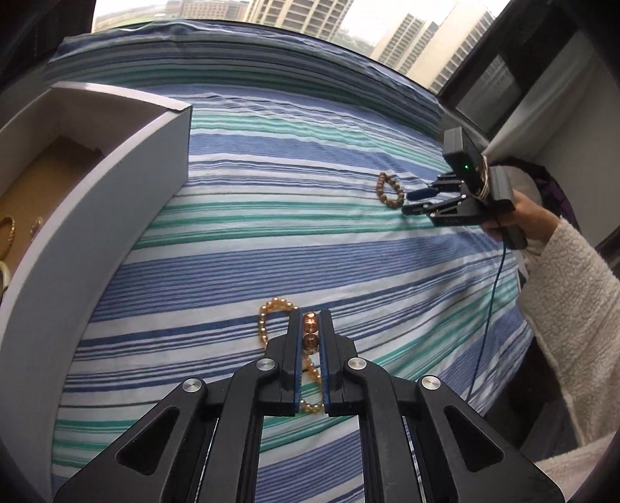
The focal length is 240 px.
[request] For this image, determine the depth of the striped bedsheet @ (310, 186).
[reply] Approximately 12.4 inches.
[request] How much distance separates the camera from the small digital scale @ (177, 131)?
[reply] I can't tell, because I don't see any small digital scale.
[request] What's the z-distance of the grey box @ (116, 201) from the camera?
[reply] Roughly 5.3 inches from the viewpoint.
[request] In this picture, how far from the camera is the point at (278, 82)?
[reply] 17.5 inches.
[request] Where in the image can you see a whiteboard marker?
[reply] The camera can't see the whiteboard marker from here.
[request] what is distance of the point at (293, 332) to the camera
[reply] Its depth is about 3.9 inches.
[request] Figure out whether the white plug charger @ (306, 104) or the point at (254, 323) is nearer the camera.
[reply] I can't answer that: there isn't a white plug charger in the photo.
